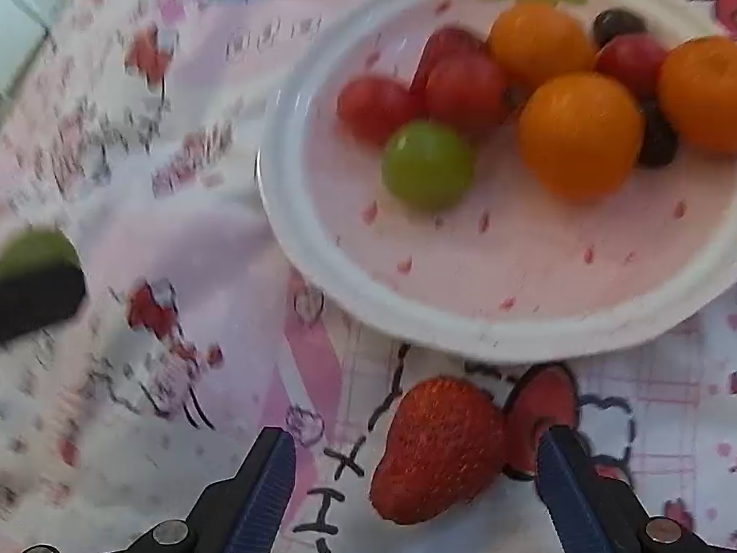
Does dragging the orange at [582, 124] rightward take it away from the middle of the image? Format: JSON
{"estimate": "yes"}

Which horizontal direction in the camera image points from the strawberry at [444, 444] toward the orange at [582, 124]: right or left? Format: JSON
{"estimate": "right"}

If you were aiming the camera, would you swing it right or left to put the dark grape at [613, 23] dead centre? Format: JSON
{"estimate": "right"}

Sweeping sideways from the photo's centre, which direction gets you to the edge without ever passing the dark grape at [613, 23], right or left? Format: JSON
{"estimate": "left"}

